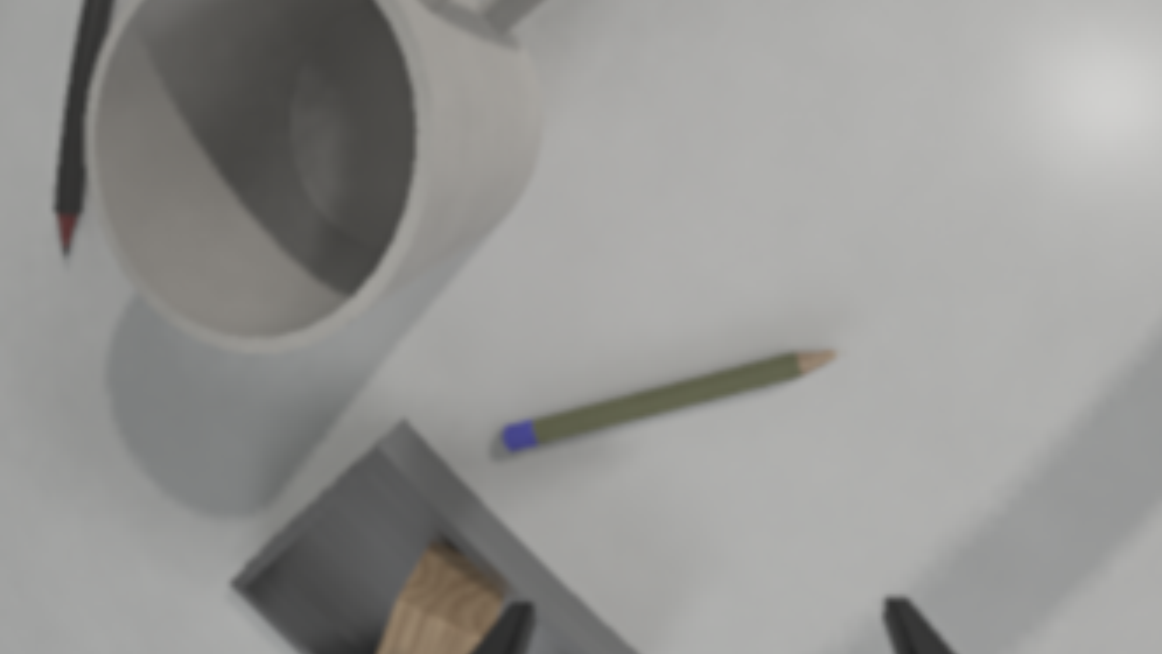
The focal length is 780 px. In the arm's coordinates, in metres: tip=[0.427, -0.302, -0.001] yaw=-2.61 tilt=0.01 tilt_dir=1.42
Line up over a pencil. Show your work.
Pencil: at (663, 400)
Spot straight below the gripper: (709, 413)
Offset right in the picture: about -0.013 m
Offset up in the picture: about 0.007 m
Picture right, in the arm's axes = (cos(yaw), sin(yaw)) = (cos(-2.61), sin(-2.61)) = (-0.862, -0.507)
Picture up, in the arm's axes = (-sin(yaw), cos(yaw)) = (0.507, -0.862)
Move = offset right * picture right + offset up * picture up = -0.013 * (-0.862, -0.507) + 0.007 * (0.507, -0.862) = (0.015, 0.001) m
Target = tip + move = (0.427, -0.302) + (0.015, 0.001) = (0.442, -0.301) m
Length of the move = sqrt(0.015^2 + 0.001^2) = 0.015 m
Lined up to begin with (within 0.02 m)? 0.015 < 0.02, so yes
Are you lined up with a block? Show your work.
Block: at (428, 634)
Spot straight below the gripper: (709, 413)
Offset right in the picture: about -0.083 m
Offset up in the picture: about -0.056 m
Picture right, in the arm's axes = (cos(yaw), sin(yaw)) = (cos(-2.61), sin(-2.61)) = (-0.862, -0.507)
Picture up, in the arm's axes = (-sin(yaw), cos(yaw)) = (0.507, -0.862)
Move = offset right * picture right + offset up * picture up = -0.083 * (-0.862, -0.507) + (-0.056) * (0.507, -0.862) = (0.043, 0.090) m
Target = tip + move = (0.427, -0.302) + (0.043, 0.090) = (0.470, -0.212) m
Length of the move = sqrt(0.043^2 + 0.090^2) = 0.100 m
Lined up (within 0.02 m)? 0.100 >= 0.02, so no
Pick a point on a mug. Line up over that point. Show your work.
Mug: at (313, 117)
Spot straight below the gripper: (709, 413)
Offset right in the picture: about -0.113 m
Offset up in the picture: about 0.091 m
Picture right, in the arm's axes = (cos(yaw), sin(yaw)) = (cos(-2.61), sin(-2.61)) = (-0.862, -0.507)
Picture up, in the arm's axes = (-sin(yaw), cos(yaw)) = (0.507, -0.862)
Move = offset right * picture right + offset up * picture up = -0.113 * (-0.862, -0.507) + 0.091 * (0.507, -0.862) = (0.144, -0.021) m
Target = tip + move = (0.427, -0.302) + (0.144, -0.021) = (0.571, -0.323) m
Length of the move = sqrt(0.144^2 + (-0.021)^2) = 0.146 m
Lined up to begin with (within 0.02 m)? 0.146 >= 0.02, so no
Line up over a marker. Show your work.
Marker: at (82, 64)
Spot straight below the gripper: (709, 413)
Offset right in the picture: about -0.200 m
Offset up in the picture: about 0.119 m
Picture right, in the arm's axes = (cos(yaw), sin(yaw)) = (cos(-2.61), sin(-2.61)) = (-0.862, -0.507)
Picture up, in the arm's axes = (-sin(yaw), cos(yaw)) = (0.507, -0.862)
Move = offset right * picture right + offset up * picture up = -0.200 * (-0.862, -0.507) + 0.119 * (0.507, -0.862) = (0.233, -0.001) m
Target = tip + move = (0.427, -0.302) + (0.233, -0.001) = (0.660, -0.303) m
Length of the move = sqrt(0.233^2 + (-0.001)^2) = 0.233 m
Lined up to begin with (within 0.02 m)? 0.233 >= 0.02, so no
